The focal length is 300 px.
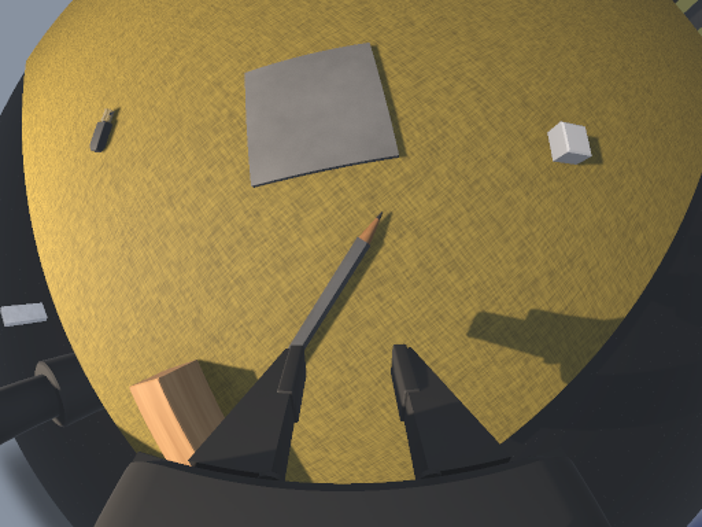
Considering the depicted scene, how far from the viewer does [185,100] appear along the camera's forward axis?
8.15 inches

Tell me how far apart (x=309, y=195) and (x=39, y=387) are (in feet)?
1.273

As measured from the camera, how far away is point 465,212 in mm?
184

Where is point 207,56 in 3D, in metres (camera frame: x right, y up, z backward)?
(-0.133, 0.192, -0.206)

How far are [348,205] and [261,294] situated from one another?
0.279ft

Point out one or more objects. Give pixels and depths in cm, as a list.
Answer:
- pencil (336,286): 18.2 cm
- tile (316,115): 19.0 cm
- plug (102,132): 20.6 cm
- block (178,409): 15.7 cm

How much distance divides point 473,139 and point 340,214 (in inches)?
4.28

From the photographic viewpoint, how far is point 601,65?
0.556 feet

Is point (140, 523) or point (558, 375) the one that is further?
point (558, 375)

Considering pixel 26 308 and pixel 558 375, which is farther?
pixel 26 308

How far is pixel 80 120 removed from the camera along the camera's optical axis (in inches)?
8.88

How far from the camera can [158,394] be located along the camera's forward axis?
0.503 feet

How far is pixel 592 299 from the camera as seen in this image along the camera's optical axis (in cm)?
17.3

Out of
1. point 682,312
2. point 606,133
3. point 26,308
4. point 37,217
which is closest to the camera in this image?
point 606,133

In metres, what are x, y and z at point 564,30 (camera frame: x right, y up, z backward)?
(0.211, 0.230, -0.173)

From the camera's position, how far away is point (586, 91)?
173mm

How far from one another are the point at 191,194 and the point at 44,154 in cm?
32.5

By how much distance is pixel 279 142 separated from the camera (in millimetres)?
192
